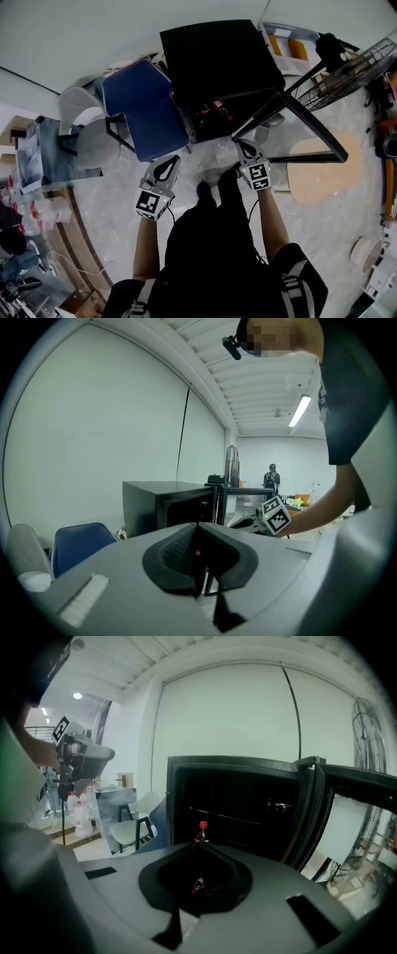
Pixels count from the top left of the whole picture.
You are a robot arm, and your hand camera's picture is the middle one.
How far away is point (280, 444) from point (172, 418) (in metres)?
3.735

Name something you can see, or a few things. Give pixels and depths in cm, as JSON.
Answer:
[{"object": "fridge", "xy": [165, 504], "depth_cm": 22.6}]

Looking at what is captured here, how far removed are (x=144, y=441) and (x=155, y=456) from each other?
0.633 ft

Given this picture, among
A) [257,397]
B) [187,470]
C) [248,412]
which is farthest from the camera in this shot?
[248,412]

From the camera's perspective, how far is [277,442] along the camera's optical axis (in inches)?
107.95

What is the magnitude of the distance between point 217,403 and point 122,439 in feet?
6.392

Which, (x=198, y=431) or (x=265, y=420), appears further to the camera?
(x=265, y=420)

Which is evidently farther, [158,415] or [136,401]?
[158,415]

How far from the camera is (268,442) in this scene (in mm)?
2885

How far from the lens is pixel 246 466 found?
10.541 feet

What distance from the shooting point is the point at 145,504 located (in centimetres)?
23.0

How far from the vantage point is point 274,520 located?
19.2 centimetres

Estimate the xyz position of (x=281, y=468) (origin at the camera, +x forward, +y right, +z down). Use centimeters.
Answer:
(268.2, 292.0, -30.8)

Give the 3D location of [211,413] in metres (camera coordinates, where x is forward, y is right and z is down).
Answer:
(1.887, 0.284, -1.442)

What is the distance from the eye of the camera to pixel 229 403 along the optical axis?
1.985 meters

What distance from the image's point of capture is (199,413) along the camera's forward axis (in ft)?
4.913

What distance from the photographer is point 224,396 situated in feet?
5.775

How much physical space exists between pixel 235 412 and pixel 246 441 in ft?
4.354
